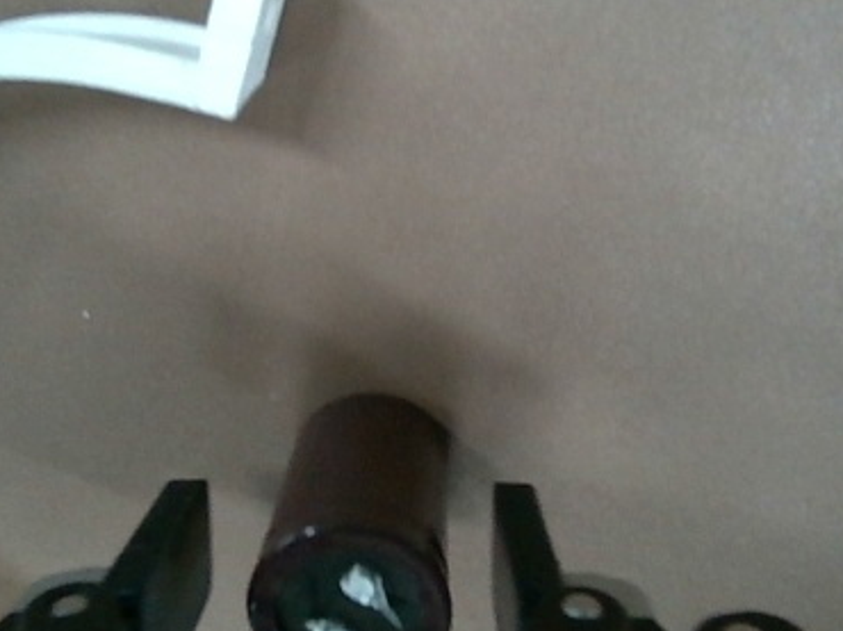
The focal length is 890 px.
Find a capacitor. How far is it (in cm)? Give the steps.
Pixel: (347, 586)
Opposite edges: (263, 545), (443, 545)
Size in pixels = 443 - 263 = 180 px
Actual size: about 2.6 cm
Depth = focal length * actual size / size in pixels = 890 * 2.6 / 180 = 12.9 cm
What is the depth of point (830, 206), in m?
0.153
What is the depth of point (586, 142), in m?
0.152
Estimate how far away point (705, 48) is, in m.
0.147
